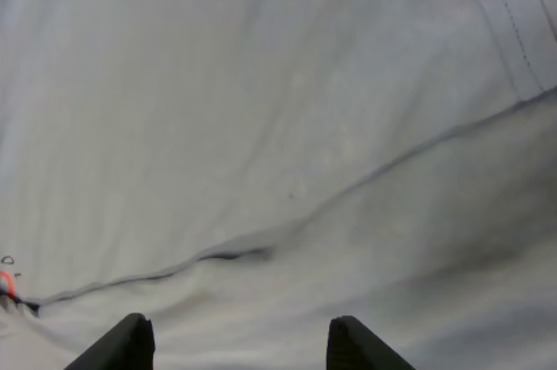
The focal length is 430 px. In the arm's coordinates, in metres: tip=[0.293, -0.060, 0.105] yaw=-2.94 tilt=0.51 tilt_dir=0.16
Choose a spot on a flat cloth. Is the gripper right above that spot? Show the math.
Flat cloth: at (256, 116)
Where the gripper would land: (370, 168)
Error right in the picture ~ -0.056 m
Error up in the picture ~ 0.015 m
Picture right, in the arm's axes = (cos(yaw), sin(yaw)) = (cos(-2.94), sin(-2.94)) = (-0.980, -0.200)
Picture up, in the arm's axes = (-sin(yaw), cos(yaw)) = (0.200, -0.980)
Move = error right * picture right + error up * picture up = -0.056 * (-0.980, -0.200) + 0.015 * (0.200, -0.980) = (0.058, -0.003) m
Target = tip + move = (0.293, -0.060) + (0.058, -0.003) = (0.351, -0.063) m
Length of the move = sqrt(0.058**2 + (-0.003)**2) = 0.058 m
Lined up (within 0.02 m)? 0.058 >= 0.02, so no
